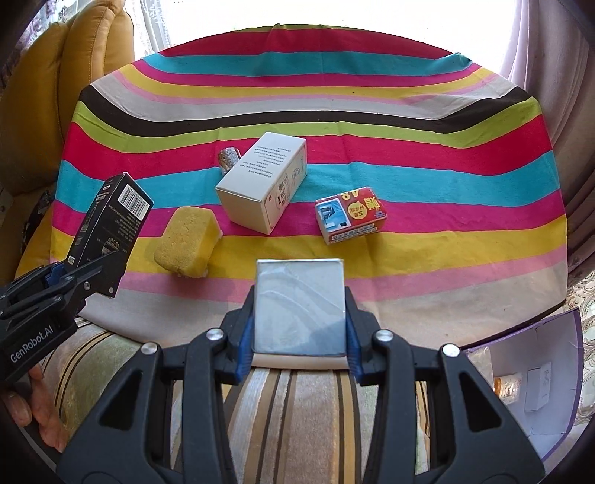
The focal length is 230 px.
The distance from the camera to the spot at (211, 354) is 6.6 centimetres.
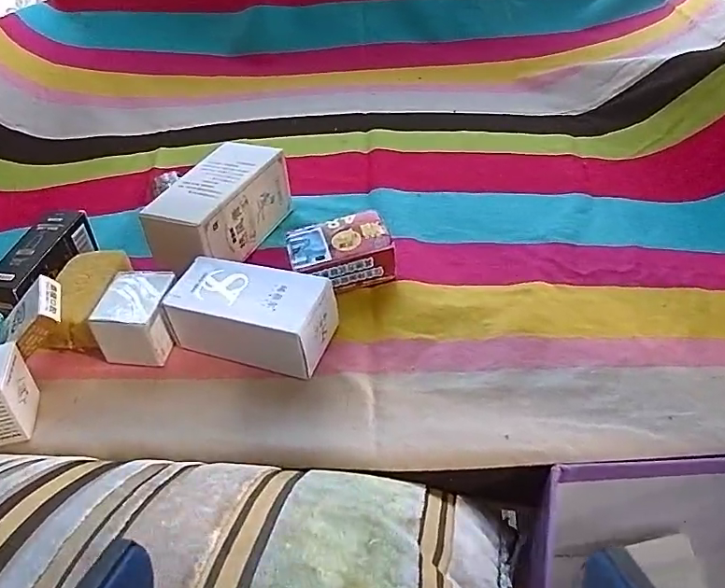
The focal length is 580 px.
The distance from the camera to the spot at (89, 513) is 17.6 centimetres.
